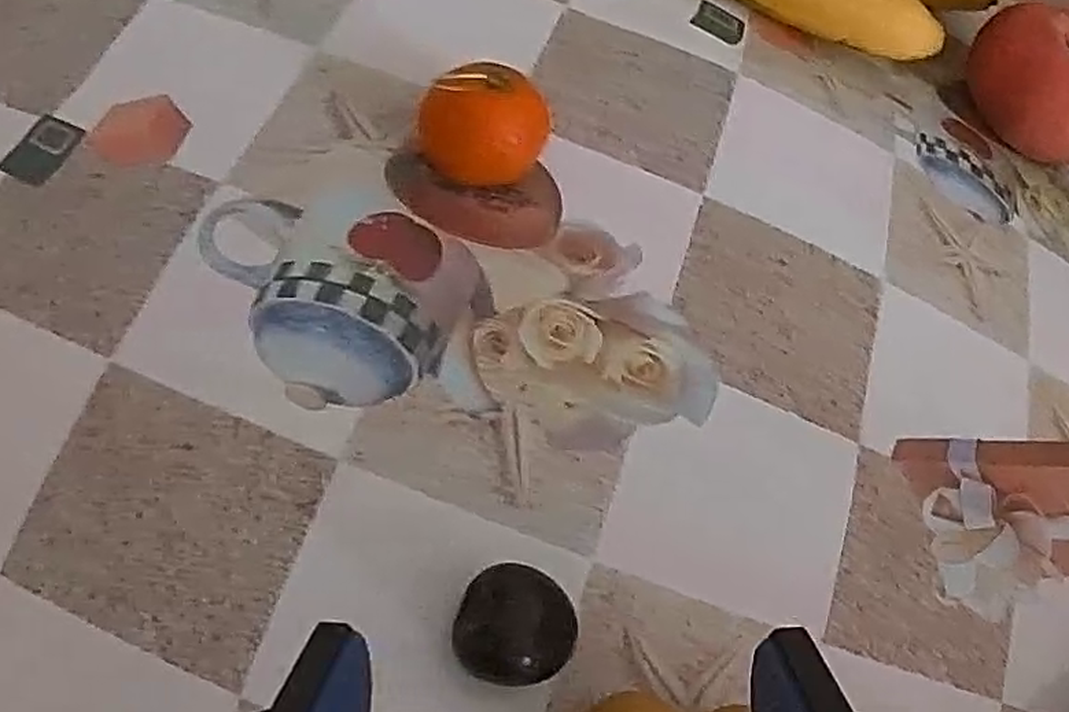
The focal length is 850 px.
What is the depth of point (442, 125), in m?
0.221
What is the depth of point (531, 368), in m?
0.223
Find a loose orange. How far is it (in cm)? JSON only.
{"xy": [485, 122], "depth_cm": 21.9}
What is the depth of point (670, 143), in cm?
26.6
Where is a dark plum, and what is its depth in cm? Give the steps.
Position in the image: (515, 623)
Opposite edges: (457, 608), (576, 647)
Apparent span = √((576 − 457)² + (647 − 608)²) = 125 px
Real span ≈ 2.8 cm
Depth = focal length × real span / apparent span = 850 × 2.8 / 125 = 19.0 cm
